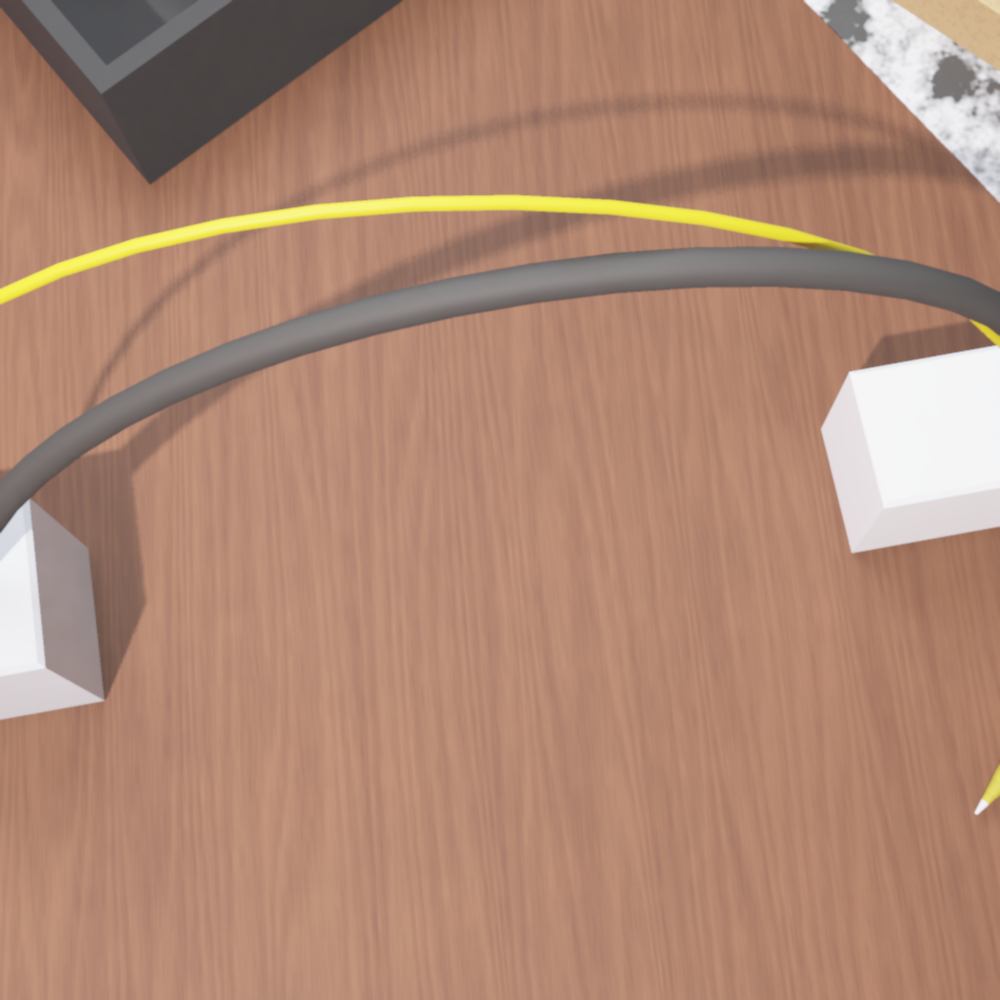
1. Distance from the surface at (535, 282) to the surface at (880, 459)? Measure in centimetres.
Around 20.2 cm.
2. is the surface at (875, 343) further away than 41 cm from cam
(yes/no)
Yes.
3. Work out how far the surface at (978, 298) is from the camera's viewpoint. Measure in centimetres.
44.2 cm or so.
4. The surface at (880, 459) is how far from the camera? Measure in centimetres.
Roughly 56.5 cm.
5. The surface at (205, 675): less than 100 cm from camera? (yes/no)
Yes.
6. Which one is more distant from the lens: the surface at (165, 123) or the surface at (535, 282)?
The farther one is the surface at (165, 123).
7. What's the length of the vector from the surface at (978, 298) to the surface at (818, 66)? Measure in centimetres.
About 27.8 cm.
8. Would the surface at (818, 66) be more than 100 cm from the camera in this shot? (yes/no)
No.
